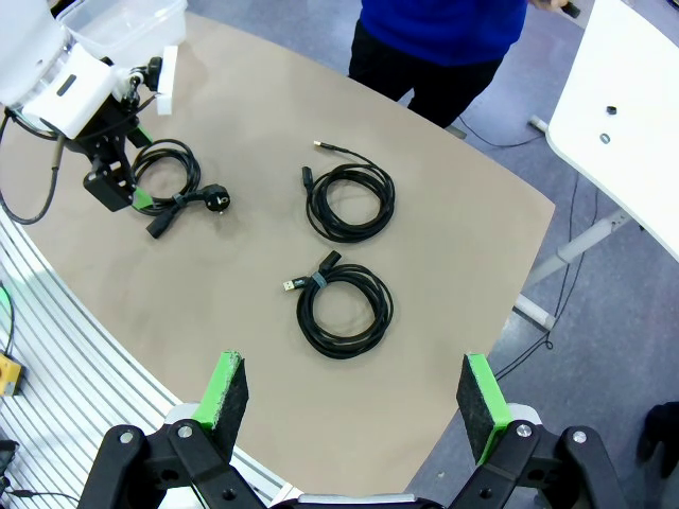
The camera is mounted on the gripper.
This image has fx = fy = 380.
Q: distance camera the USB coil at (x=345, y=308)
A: About 52.2 centimeters.
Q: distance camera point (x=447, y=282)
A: About 54.3 centimeters.
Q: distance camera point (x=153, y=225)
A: About 52.5 centimeters.
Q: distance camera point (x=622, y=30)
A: About 89.4 centimeters.
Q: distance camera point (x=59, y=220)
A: About 54.0 centimeters.
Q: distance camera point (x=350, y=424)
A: About 47.2 centimeters.
